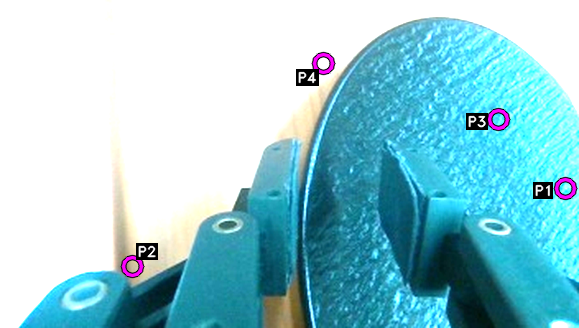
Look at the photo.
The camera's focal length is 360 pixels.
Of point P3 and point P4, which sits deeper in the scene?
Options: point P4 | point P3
point P3
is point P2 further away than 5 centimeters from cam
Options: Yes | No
Yes
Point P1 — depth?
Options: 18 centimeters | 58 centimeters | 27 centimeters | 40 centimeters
18 centimeters
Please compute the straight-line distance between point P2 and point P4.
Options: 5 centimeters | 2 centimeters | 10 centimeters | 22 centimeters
10 centimeters
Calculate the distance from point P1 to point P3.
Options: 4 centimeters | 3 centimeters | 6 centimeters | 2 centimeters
6 centimeters
